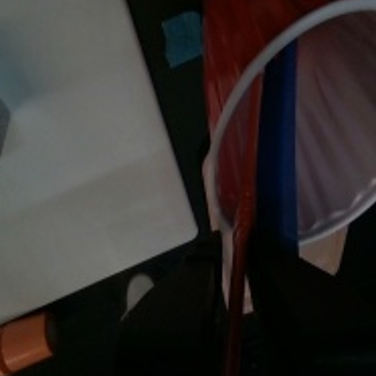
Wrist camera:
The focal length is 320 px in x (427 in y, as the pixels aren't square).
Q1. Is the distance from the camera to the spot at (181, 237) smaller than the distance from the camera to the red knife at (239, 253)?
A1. no

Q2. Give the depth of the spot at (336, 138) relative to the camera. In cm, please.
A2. 17cm

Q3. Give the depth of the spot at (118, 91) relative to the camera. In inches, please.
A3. 8in

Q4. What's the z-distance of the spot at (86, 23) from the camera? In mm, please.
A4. 184mm

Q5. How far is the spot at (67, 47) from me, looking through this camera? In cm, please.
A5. 19cm

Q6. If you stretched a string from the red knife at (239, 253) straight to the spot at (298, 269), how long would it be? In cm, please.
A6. 2cm

